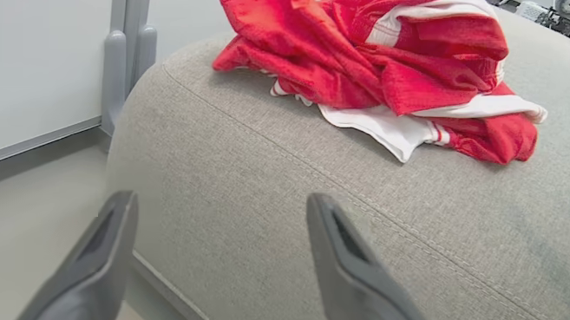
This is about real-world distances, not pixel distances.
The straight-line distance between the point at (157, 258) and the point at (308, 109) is 9.1 in.
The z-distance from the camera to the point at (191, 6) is 30.8 in.
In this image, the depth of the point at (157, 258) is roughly 17.7 in.
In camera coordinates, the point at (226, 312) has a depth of 16.3 in.
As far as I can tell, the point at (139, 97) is 16.7 in from the camera.
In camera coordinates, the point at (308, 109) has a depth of 15.3 in.
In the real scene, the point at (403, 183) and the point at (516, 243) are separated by 3.5 in, point to point.
